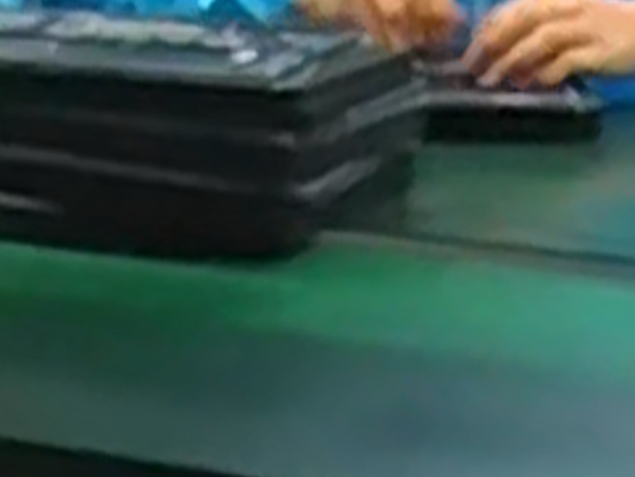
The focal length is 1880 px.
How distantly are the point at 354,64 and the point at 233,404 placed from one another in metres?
0.23

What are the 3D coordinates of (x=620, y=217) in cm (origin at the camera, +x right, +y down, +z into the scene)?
(20.1, -1.3, 127.1)

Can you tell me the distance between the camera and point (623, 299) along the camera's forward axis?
94.6 cm

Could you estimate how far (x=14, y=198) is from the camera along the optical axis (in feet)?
3.41

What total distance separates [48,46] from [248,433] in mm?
289

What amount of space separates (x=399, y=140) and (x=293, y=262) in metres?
0.11

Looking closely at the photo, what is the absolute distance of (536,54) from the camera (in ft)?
4.07

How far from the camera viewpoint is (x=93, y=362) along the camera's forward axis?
3.215ft

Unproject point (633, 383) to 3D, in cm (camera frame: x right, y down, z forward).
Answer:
(14.8, 6.8, 89.2)

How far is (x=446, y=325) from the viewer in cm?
93.5

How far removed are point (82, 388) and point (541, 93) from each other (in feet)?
1.31

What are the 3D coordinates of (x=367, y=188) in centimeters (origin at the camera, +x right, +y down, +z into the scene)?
(2.8, -2.8, 107.1)

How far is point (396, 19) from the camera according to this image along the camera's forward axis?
1.28m

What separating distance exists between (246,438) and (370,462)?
0.07 meters

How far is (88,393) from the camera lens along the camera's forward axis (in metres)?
0.97

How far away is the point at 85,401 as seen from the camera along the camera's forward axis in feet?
3.17

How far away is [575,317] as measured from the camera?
36.72 inches

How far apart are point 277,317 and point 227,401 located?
53mm
